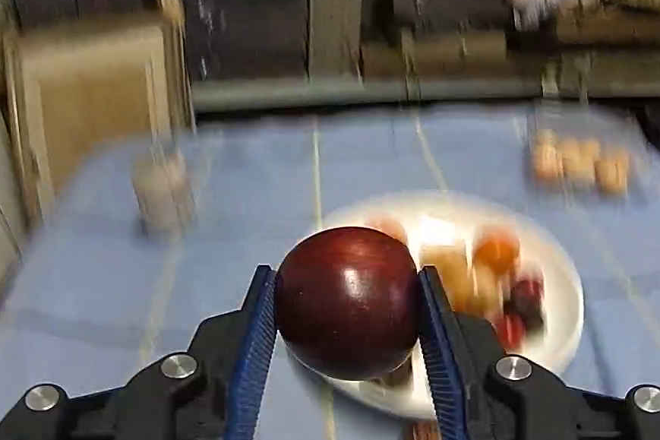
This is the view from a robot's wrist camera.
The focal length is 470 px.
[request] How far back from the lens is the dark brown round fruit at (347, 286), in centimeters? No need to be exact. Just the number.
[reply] 10
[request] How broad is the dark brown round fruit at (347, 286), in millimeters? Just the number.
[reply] 34
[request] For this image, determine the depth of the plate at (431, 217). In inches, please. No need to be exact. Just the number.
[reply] 19
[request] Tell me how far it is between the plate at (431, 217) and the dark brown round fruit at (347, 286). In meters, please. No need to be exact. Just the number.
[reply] 0.40
